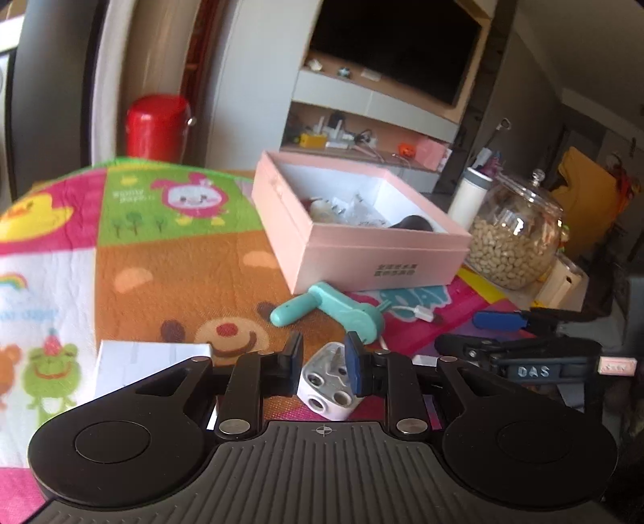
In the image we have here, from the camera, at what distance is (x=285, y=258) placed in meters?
0.268

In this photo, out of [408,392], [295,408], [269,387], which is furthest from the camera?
[295,408]

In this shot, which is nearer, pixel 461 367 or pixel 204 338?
pixel 461 367

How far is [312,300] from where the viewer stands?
0.770 feet

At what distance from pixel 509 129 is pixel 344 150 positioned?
2533 mm

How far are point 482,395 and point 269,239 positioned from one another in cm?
27.0

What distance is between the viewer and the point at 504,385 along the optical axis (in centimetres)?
7.1

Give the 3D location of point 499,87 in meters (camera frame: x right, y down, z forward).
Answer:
(1.926, -1.940, 2.448)

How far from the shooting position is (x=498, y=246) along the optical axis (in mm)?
617

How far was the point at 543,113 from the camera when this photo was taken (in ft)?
10.679

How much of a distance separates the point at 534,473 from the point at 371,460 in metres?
0.035

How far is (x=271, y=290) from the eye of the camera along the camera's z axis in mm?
253

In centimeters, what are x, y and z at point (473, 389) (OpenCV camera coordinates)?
(4.5, 3.7, 7.7)

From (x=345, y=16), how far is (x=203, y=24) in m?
0.864

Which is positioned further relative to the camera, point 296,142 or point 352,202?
point 296,142

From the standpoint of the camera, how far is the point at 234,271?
0.856 ft

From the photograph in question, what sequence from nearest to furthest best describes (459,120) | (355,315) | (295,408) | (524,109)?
(295,408) → (355,315) → (459,120) → (524,109)

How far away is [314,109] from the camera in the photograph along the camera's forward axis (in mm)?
1956

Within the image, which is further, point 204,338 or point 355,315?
point 355,315

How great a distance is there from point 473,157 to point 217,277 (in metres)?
3.445

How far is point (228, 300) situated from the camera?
0.228 meters

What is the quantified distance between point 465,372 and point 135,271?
248 millimetres

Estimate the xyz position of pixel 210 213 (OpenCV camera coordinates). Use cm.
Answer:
(-13.1, -6.0, 33.0)
